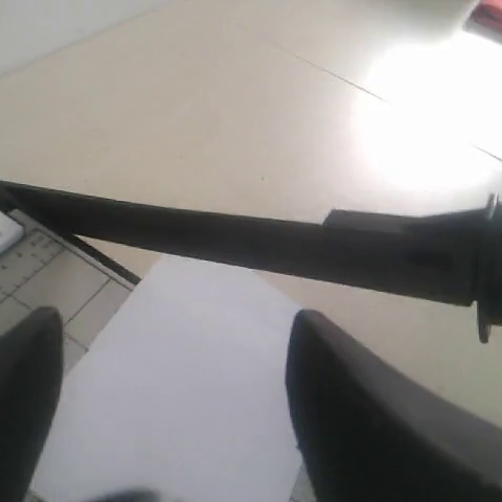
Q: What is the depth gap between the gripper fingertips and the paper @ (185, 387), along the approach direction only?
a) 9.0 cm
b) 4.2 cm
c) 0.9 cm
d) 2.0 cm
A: a
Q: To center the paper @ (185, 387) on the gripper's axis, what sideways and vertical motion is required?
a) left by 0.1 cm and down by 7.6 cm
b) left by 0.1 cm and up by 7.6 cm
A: a
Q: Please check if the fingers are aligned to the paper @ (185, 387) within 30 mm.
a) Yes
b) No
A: b
